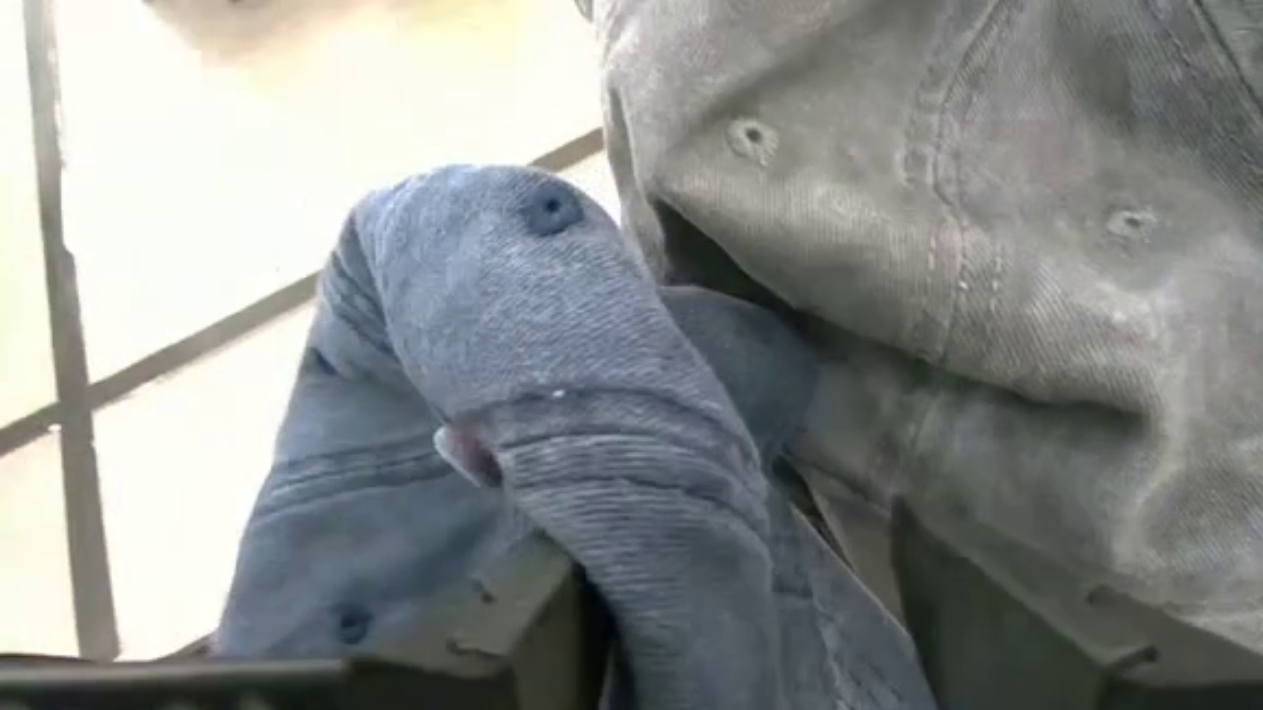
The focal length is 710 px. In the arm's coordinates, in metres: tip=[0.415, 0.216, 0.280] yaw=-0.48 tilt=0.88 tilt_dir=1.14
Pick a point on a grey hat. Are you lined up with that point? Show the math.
Grey hat: pixel (1043, 282)
Spot straight below the gripper: (761, 519)
Offset right in the image ≈ 0.045 m
Offset up in the image ≈ 0.032 m
Image right, in the arm's axes = (cos(yaw), sin(yaw)) = (cos(-0.48), sin(-0.48)) = (0.887, -0.462)
Image up, in the arm's axes = (-sin(yaw), cos(yaw)) = (0.462, 0.887)
Move = offset right * image right + offset up * image up = 0.045 * (0.887, -0.462) + 0.032 * (0.462, 0.887) = (0.055, 0.008) m
Goal = tip + move = (0.415, 0.216) + (0.055, 0.008) = (0.470, 0.224) m
Distance to move = sqrt(0.055^2 + 0.008^2) = 0.056 m
Lined up (within 0.02 m)? 0.056 >= 0.02, so no
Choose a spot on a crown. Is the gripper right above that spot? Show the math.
Crown: pixel (626, 438)
Spot straight below the gripper: (761, 519)
Offset right in the image ≈ -0.017 m
Offset up in the image ≈ 0.001 m
Image right, in the arm's axes = (cos(yaw), sin(yaw)) = (cos(-0.48), sin(-0.48)) = (0.887, -0.462)
Image up, in the arm's axes = (-sin(yaw), cos(yaw)) = (0.462, 0.887)
Move = offset right * image right + offset up * image up = -0.017 * (0.887, -0.462) + 0.001 * (0.462, 0.887) = (-0.015, 0.009) m
Goal = tip + move = (0.415, 0.216) + (-0.015, 0.009) = (0.400, 0.225) m
Distance to move = sqrt((-0.015)^2 + 0.009^2) = 0.017 m
Lined up (within 0.02 m)? 0.017 < 0.02, so yes
